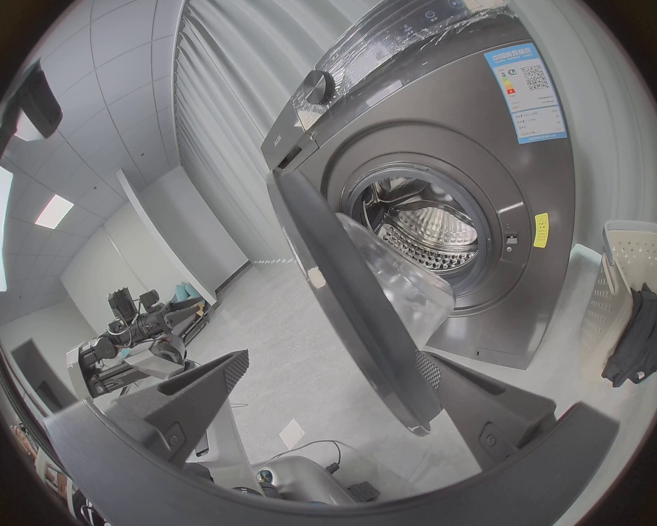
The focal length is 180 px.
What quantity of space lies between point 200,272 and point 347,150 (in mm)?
3916

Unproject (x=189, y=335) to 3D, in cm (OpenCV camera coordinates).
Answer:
(-205.9, 108.0, 213.7)

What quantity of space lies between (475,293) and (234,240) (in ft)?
13.345

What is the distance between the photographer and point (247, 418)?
68.9 centimetres

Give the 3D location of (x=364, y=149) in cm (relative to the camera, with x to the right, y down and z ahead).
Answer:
(6.2, -19.4, 27.3)

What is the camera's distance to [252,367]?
3.318 ft

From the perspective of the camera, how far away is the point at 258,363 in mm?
1024

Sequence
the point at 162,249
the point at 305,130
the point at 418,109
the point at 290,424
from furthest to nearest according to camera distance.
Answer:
the point at 162,249, the point at 290,424, the point at 305,130, the point at 418,109

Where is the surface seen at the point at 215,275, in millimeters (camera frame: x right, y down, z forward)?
(-2365, 264, 3368)

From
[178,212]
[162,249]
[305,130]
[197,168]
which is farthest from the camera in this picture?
[178,212]

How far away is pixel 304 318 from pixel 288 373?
15.68 inches

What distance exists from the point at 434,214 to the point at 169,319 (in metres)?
0.783

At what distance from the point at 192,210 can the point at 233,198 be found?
1.711m

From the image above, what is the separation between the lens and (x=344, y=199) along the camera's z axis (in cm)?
39.4

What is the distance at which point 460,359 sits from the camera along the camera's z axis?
467 mm

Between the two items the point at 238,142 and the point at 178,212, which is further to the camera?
the point at 178,212

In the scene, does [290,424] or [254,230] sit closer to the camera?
[290,424]

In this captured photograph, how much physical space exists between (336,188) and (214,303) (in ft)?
10.569

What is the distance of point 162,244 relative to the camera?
2.028m

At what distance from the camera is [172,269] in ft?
8.257

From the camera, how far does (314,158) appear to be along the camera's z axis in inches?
13.77

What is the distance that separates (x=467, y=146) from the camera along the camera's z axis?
167 mm

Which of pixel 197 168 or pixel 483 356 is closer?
pixel 483 356
